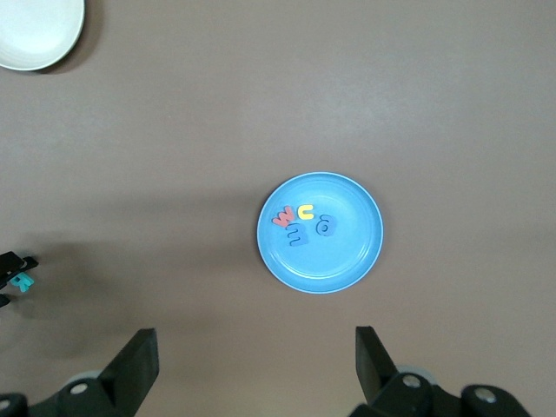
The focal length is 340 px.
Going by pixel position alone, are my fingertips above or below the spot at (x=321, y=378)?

Above.

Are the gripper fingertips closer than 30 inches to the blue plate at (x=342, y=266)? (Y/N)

Y.

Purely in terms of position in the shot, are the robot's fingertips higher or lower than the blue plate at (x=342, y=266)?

Lower.

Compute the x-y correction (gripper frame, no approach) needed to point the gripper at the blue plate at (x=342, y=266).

Right: 4.6 inches, then down: 3.0 inches.

